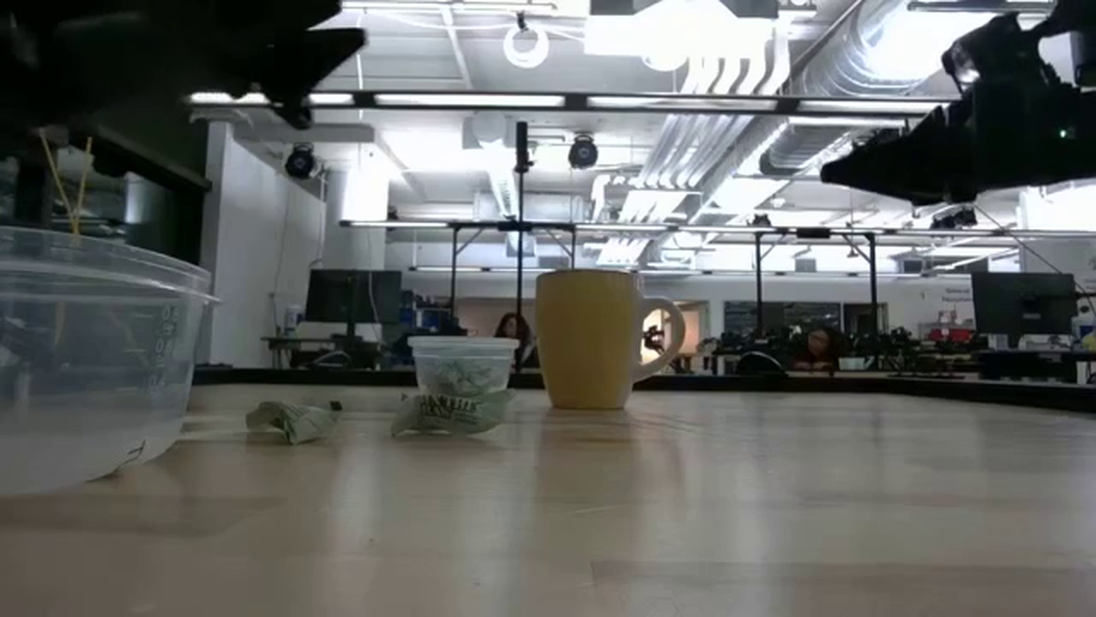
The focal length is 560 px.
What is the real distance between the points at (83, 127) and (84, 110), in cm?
1.4
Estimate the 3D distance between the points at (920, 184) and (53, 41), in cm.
58.8
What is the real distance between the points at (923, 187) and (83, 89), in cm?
57.8
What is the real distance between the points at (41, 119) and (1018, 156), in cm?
64.4
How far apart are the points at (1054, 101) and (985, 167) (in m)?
0.103
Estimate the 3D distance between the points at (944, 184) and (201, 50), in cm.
49.6
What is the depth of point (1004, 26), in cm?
34.9
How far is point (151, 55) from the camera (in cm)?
36.6
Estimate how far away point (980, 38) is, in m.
0.368
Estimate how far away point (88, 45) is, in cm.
36.4
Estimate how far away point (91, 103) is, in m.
0.392
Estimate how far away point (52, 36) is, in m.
0.368
